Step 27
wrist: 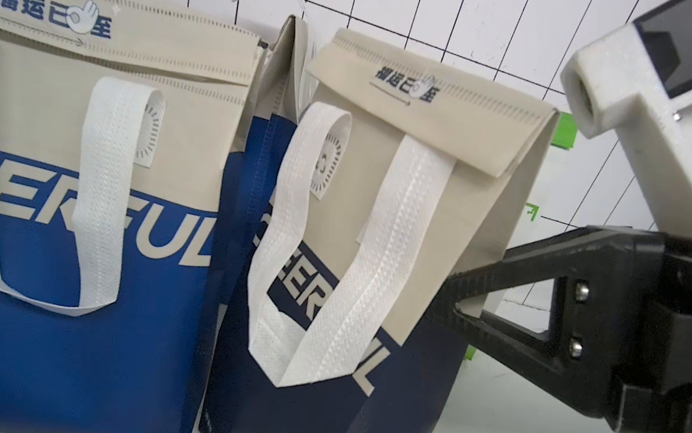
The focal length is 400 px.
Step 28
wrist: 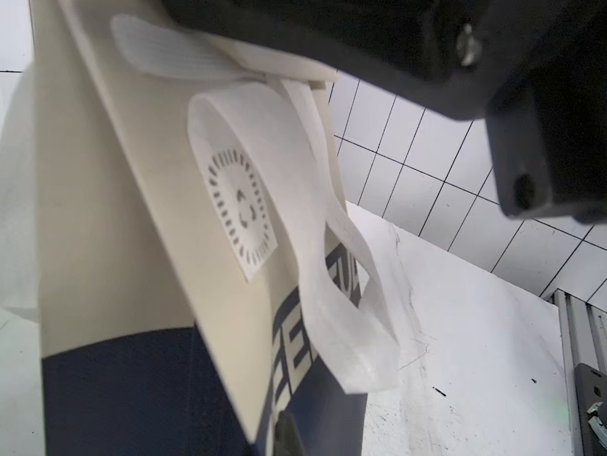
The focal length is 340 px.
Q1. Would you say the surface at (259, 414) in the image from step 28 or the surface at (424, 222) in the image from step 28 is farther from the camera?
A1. the surface at (424, 222) in the image from step 28

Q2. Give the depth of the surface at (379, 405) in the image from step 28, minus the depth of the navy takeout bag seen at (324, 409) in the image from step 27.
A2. 146 mm

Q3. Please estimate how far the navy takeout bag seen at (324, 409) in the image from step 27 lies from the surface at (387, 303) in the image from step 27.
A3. approximately 60 mm

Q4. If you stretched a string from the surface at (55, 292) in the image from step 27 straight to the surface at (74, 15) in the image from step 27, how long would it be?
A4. approximately 117 mm

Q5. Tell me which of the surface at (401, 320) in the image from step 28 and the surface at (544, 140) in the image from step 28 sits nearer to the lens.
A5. the surface at (544, 140) in the image from step 28

